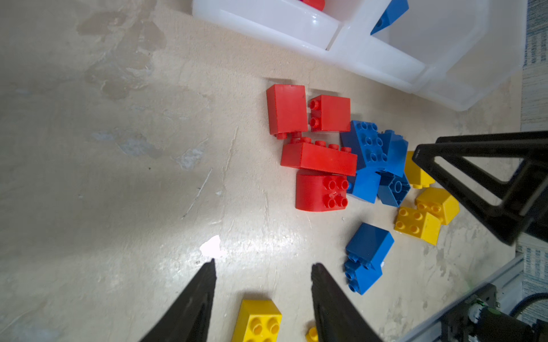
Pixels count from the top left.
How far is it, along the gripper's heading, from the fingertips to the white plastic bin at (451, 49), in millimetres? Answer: 150mm.
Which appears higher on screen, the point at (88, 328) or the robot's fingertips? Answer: The robot's fingertips.
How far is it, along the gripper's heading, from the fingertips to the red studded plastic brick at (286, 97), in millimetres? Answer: 111mm.
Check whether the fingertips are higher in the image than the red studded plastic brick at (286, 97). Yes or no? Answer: No.
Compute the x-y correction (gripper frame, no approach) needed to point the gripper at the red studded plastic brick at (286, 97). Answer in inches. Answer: 0.8in right / 2.5in up.
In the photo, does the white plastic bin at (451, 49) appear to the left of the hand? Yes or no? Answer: No.
